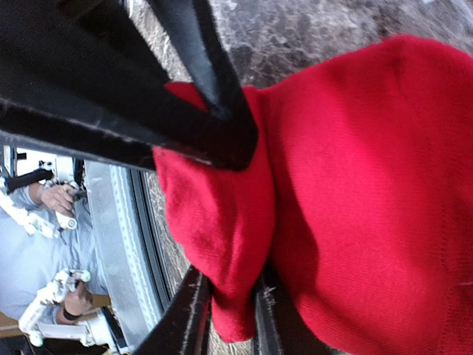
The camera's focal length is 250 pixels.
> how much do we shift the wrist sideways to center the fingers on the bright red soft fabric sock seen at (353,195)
right: 3 cm
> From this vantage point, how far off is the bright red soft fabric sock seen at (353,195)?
around 6 cm
